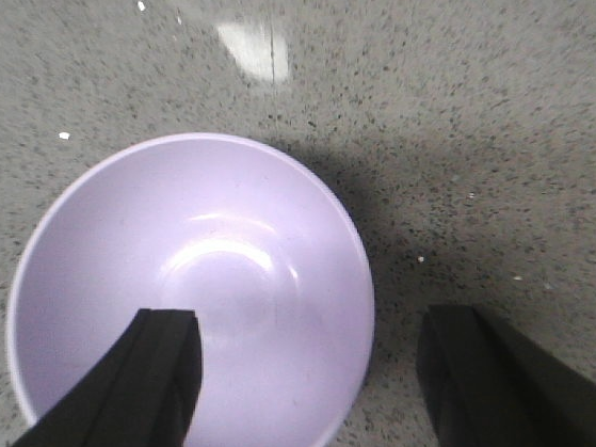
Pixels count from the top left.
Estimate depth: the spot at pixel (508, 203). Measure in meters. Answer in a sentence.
From the viewpoint of this photo, the spot at pixel (508, 203) is 0.263 m away.

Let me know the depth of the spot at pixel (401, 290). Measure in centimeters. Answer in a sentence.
The camera sees the spot at pixel (401, 290) at a depth of 25.6 cm.

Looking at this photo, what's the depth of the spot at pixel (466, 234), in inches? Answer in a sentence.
The distance between the lens and the spot at pixel (466, 234) is 10.3 in.

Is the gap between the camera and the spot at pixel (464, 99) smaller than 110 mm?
no

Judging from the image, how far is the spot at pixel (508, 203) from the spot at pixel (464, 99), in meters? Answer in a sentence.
The Euclidean distance from the spot at pixel (508, 203) to the spot at pixel (464, 99) measures 0.059 m.

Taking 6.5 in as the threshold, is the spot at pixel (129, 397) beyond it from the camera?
no

